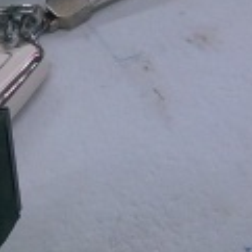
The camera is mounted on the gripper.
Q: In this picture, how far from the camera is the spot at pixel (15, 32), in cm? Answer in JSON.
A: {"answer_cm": 19}
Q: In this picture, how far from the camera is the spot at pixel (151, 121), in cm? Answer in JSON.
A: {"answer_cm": 19}
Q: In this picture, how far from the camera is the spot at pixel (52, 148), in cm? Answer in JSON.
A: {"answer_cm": 18}
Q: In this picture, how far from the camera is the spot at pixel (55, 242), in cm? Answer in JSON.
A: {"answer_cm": 16}
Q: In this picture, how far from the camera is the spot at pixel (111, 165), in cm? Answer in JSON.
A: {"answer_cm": 17}
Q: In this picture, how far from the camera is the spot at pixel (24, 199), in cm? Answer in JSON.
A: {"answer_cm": 17}
